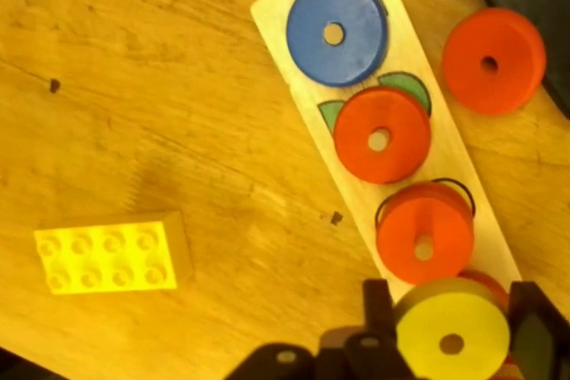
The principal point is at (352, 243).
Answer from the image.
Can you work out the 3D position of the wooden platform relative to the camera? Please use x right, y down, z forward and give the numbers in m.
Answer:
-0.013, -0.060, 0.221
